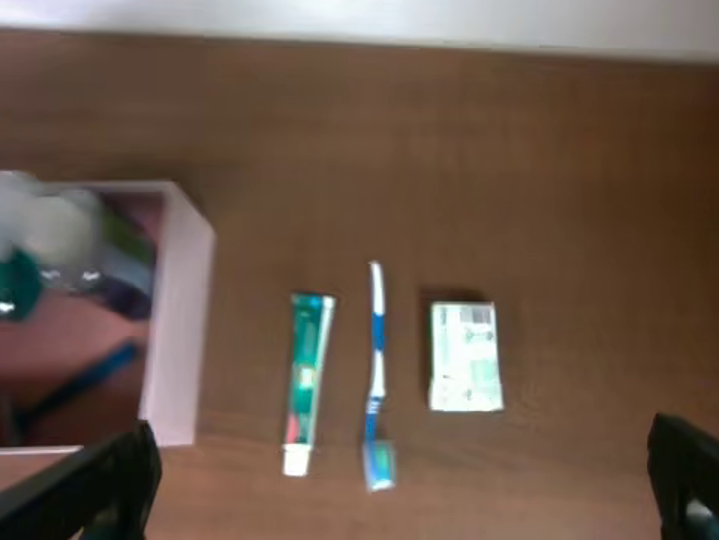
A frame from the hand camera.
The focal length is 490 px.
Could you work out how far sideways the hand needs to shift to line up with the toothpaste tube located at (313, 306)? In cm, please. Tell me briefly.
About 7 cm left.
I need to point straight at the toothbrush. How much left/right, how much up/down? In cm, please. Tell me briefly.
Move the gripper 1 cm left and 22 cm down.
